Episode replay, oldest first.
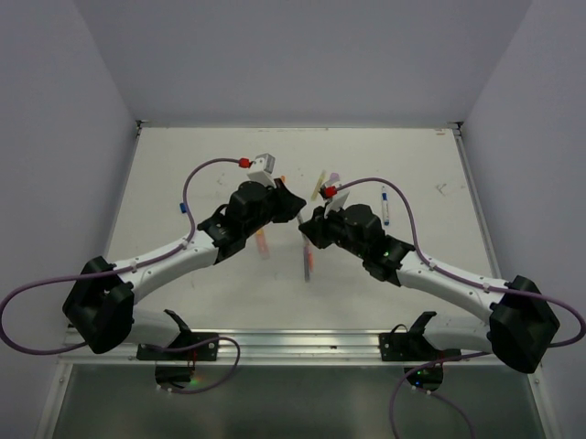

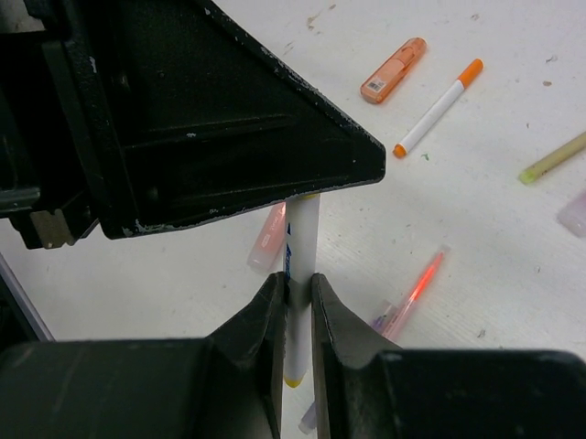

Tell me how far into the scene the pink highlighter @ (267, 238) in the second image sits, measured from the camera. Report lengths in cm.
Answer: 33.5 centimetres.
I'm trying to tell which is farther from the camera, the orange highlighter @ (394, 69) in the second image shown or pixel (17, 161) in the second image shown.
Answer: The orange highlighter @ (394, 69) in the second image shown.
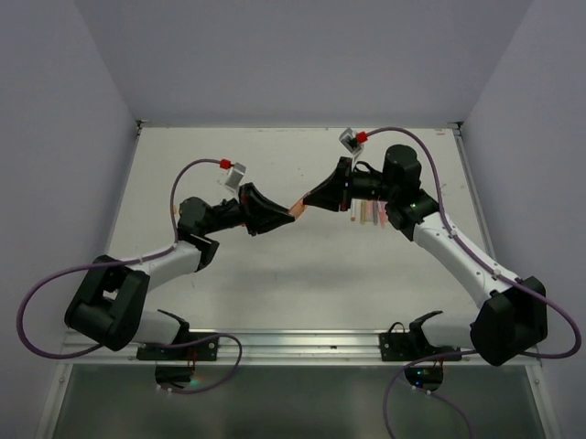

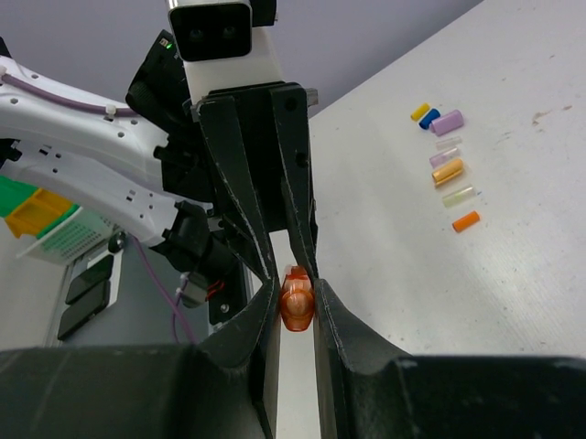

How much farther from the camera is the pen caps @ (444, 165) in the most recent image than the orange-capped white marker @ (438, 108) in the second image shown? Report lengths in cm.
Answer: 15.4 centimetres.
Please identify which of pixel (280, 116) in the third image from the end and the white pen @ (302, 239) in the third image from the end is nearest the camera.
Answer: Pixel (280, 116) in the third image from the end.
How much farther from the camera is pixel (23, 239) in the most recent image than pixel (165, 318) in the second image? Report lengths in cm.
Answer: 58.5 centimetres.
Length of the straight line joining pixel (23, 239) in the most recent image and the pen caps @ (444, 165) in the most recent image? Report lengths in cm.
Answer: 103.1 centimetres.
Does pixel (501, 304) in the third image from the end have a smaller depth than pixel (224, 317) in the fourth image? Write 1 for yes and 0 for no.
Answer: 1
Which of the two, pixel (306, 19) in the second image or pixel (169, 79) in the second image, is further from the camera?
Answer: Pixel (306, 19) in the second image.
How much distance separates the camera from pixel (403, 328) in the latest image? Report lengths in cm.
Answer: 41.1 centimetres.
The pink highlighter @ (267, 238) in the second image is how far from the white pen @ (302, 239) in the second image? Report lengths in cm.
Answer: 20.5 centimetres.
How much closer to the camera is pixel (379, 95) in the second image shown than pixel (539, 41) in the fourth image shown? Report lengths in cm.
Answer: 16.5 centimetres.
